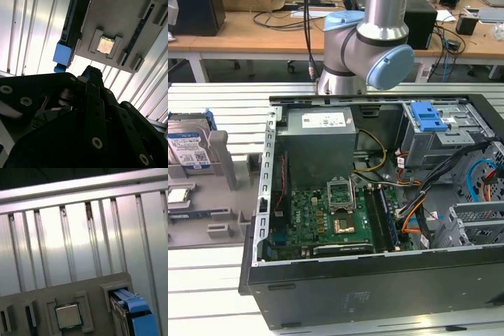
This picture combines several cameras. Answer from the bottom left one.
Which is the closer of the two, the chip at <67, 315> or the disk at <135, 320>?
The disk.
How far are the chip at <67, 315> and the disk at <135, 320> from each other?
157 mm.
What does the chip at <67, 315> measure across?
34 mm.
